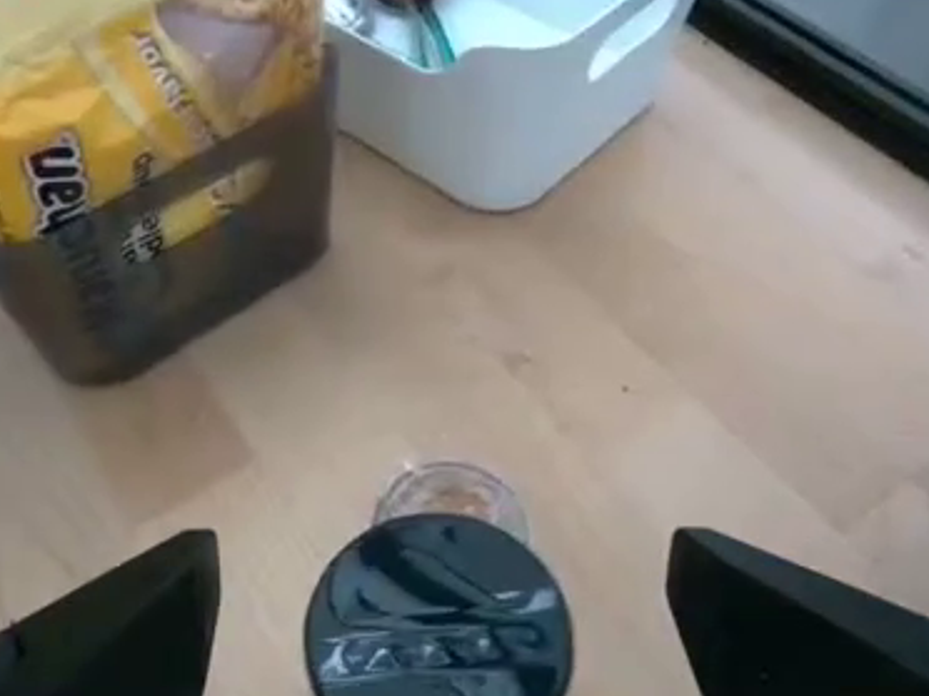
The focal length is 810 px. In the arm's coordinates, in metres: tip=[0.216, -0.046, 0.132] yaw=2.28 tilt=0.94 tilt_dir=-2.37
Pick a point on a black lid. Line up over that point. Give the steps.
Black lid: pixel (435, 647)
Going straight down, the gripper lands at: (442, 652)
Error right in the picture ≈ -0.002 m
Error up in the picture ≈ 0.001 m
Picture right, in the arm's axes = (cos(yaw), sin(yaw)) = (cos(2.28), sin(2.28)) = (-0.651, 0.759)
Picture up, in the arm's axes = (-sin(yaw), cos(yaw)) = (-0.759, -0.651)
Move = error right × picture right + error up × picture up = -0.002 × (-0.651, 0.759) + 0.001 × (-0.759, -0.651) = (0.001, -0.002) m
Goal = tip + move = (0.216, -0.046) + (0.001, -0.002) = (0.217, -0.048) m
Distance to move = √(0.001² + (-0.002)²) = 0.002 m
Lined up already (within 0.02 m)? 0.002 < 0.02, so yes
